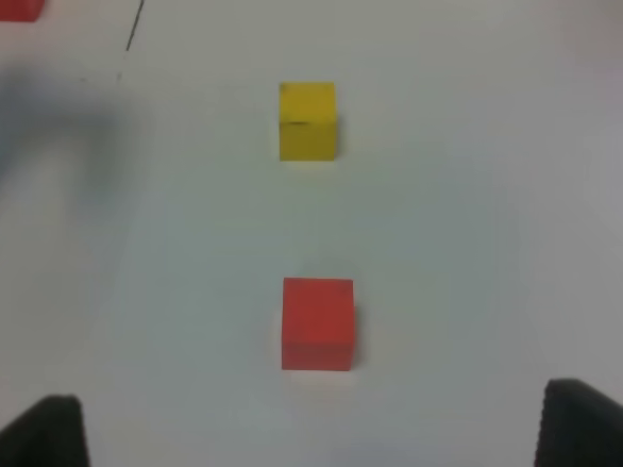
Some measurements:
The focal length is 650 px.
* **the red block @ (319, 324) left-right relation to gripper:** Right
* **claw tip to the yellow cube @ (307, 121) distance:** 0.35 meters
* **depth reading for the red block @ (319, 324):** 0.36 meters
